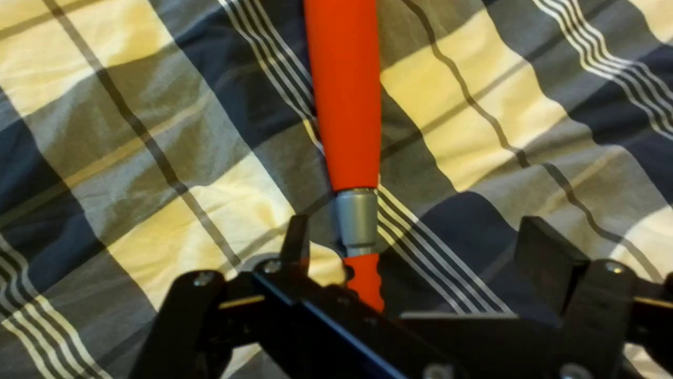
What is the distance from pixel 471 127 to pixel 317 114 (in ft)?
0.53

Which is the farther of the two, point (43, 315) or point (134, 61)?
point (134, 61)

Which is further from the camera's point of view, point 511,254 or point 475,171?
point 475,171

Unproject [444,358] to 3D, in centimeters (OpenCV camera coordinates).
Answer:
(2.0, 3.1, 7.3)

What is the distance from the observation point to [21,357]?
0.32m

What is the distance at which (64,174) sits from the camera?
0.35 m

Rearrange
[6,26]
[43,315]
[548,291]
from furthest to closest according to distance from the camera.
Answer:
[6,26]
[43,315]
[548,291]

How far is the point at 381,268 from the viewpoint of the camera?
0.36m

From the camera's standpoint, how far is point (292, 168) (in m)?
0.37

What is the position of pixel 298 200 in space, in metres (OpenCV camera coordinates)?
(-0.038, 0.009, 0.366)

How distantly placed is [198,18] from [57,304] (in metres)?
0.30

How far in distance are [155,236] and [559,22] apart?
0.49 metres

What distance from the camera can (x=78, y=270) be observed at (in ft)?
1.09

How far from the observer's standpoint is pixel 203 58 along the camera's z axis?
15.39 inches

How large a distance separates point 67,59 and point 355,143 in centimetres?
28.8

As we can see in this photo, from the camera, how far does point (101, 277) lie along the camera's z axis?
13.21 inches

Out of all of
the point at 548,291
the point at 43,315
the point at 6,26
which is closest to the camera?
the point at 548,291

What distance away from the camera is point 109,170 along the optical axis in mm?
355

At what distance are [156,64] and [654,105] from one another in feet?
1.76

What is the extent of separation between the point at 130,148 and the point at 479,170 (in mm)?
341

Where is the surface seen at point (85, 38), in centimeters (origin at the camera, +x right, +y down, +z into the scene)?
(-24.7, -15.0, 37.7)

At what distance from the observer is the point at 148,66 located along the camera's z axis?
384 millimetres

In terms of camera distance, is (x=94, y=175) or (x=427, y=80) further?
(x=427, y=80)
